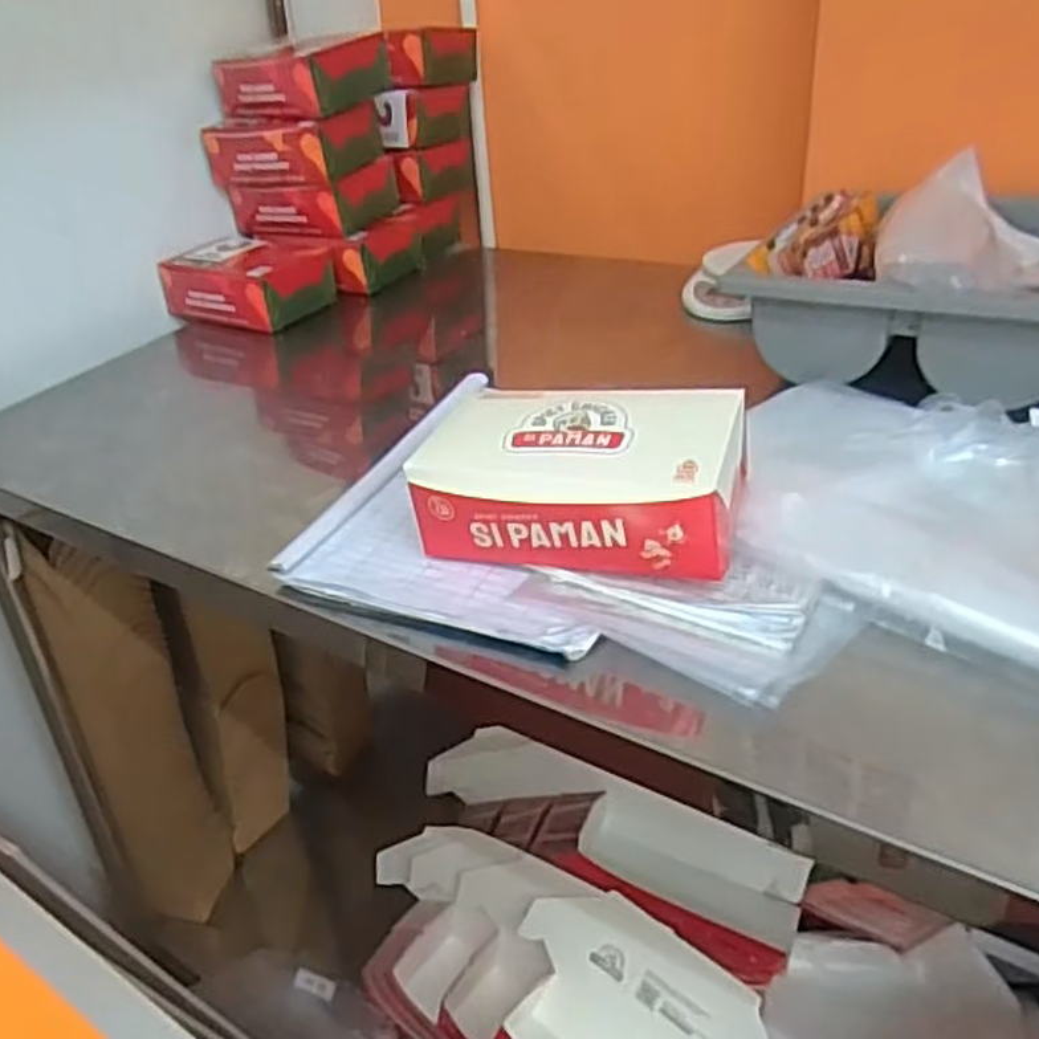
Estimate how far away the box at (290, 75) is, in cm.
106.5
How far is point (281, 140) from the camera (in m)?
1.054
